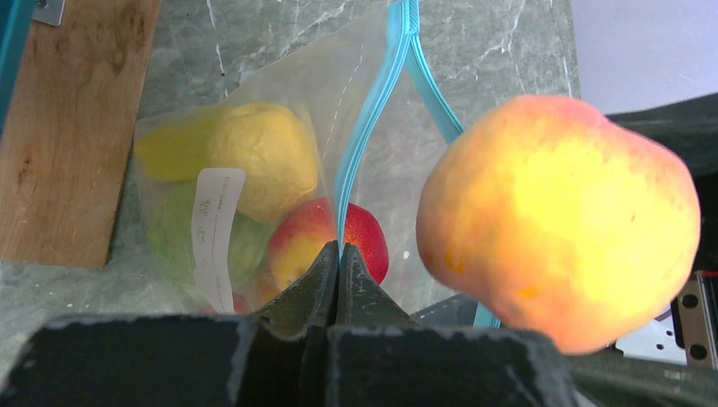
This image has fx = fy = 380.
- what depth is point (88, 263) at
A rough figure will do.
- Depth: 29 cm.
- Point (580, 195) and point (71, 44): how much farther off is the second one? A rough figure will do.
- The gap is 18 cm.
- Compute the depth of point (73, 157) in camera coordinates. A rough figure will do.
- Estimated at 28 cm.
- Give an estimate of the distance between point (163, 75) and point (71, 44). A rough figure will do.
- Estimated: 6 cm.
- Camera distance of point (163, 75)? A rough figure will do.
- It's about 32 cm away.
